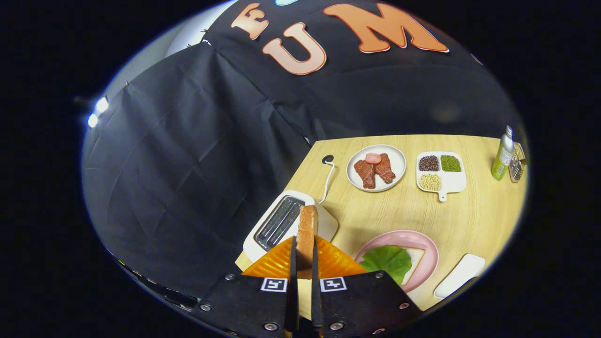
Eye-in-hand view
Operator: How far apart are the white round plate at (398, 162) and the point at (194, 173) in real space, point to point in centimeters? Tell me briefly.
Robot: Close to 95.8 cm.
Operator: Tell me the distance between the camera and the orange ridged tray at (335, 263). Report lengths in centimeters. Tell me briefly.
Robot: Roughly 8.9 cm from the viewpoint.
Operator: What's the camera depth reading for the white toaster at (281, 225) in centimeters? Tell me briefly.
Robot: About 30.3 cm.
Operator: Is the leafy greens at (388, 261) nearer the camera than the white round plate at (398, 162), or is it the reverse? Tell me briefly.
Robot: The leafy greens, it seems.
